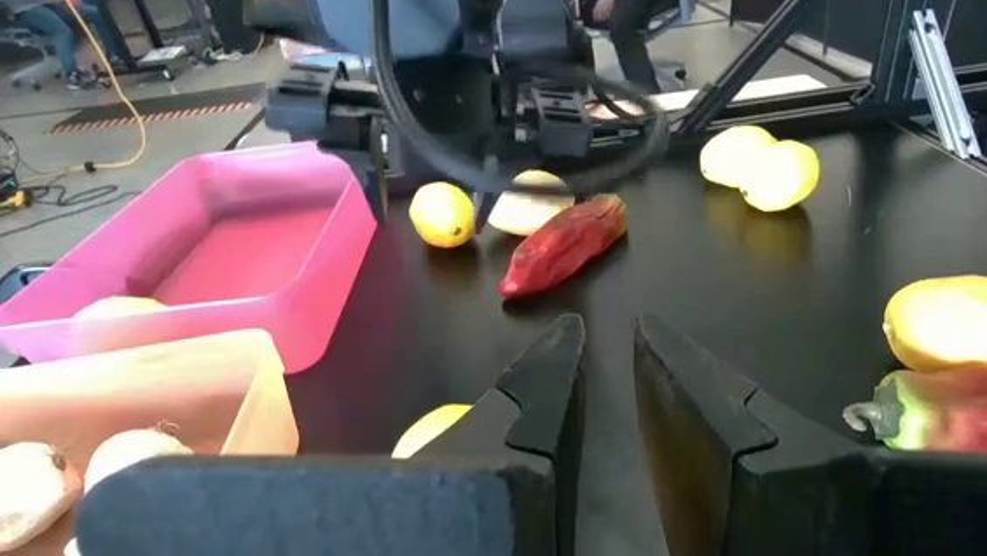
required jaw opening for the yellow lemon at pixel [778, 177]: 6 cm
